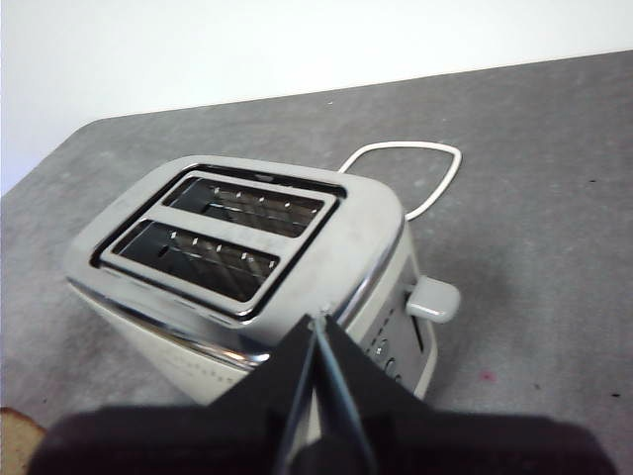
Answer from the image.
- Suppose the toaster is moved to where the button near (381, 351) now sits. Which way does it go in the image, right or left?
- right
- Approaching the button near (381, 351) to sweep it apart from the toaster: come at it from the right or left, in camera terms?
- left
